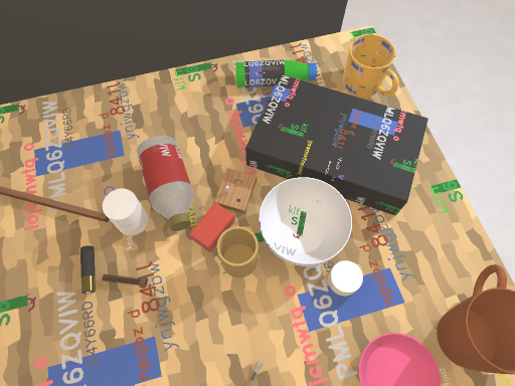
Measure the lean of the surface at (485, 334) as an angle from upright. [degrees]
90
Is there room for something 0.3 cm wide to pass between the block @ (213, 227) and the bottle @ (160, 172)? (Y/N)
Y
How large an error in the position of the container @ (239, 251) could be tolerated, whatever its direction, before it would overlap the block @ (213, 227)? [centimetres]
1.5
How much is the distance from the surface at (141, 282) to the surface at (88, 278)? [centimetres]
7.3
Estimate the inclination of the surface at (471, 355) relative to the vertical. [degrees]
2
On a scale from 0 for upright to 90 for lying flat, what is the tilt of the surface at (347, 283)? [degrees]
90
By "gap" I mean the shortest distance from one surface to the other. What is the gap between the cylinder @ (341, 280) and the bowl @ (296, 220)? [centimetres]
1.3
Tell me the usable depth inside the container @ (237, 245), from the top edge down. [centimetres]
6.5
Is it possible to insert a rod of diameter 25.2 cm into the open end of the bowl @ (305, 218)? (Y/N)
N
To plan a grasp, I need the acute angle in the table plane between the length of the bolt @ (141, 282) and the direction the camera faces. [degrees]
84
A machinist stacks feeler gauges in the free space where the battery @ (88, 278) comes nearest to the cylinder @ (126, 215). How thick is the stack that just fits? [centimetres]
4.2
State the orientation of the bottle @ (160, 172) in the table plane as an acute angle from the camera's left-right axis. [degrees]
70
